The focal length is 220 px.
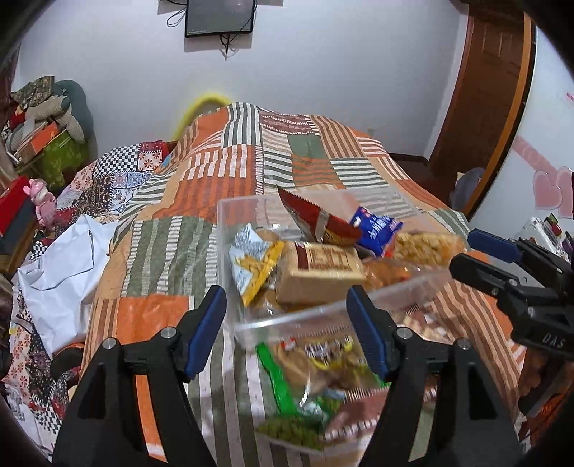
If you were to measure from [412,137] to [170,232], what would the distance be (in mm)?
2267

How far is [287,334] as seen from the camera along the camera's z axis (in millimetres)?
175

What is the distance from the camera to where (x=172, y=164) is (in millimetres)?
564

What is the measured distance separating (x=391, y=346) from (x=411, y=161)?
2.444m

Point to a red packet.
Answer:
(316, 219)

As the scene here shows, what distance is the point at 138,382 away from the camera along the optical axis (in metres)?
0.146

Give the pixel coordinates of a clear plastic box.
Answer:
(316, 318)

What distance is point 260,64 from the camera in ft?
3.564

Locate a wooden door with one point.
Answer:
(484, 90)

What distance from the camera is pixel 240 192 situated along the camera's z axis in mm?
433

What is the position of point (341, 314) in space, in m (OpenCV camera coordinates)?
(0.044, 0.068, 0.169)

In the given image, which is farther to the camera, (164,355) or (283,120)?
(283,120)

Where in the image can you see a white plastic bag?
(61, 273)

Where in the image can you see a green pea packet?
(291, 428)

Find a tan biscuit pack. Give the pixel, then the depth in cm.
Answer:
(319, 269), 17.5 cm

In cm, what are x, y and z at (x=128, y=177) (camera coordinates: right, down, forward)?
(-62.9, -21.2, 68.3)

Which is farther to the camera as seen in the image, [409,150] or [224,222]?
[409,150]

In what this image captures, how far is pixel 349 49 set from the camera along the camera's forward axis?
1.090 metres

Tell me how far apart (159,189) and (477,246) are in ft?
1.787

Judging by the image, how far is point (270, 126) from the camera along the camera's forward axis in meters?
0.591

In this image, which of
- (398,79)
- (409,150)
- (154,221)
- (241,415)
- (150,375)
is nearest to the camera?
(150,375)

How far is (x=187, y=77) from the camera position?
101.4 cm

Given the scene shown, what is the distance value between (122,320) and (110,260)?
0.116 metres
